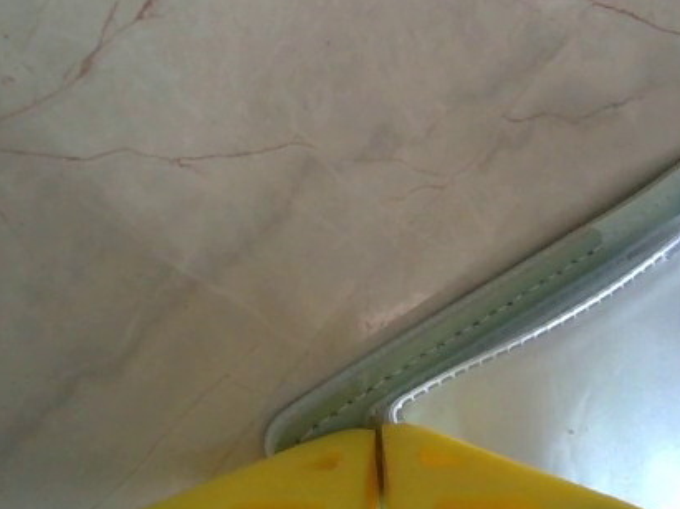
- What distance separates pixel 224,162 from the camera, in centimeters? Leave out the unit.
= 7.7
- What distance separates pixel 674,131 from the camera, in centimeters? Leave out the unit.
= 10.3
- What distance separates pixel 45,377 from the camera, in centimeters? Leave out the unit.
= 7.7
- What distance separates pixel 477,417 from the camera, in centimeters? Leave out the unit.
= 9.9
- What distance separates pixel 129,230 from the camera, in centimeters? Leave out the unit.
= 7.5
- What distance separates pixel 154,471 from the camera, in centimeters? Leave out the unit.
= 8.5
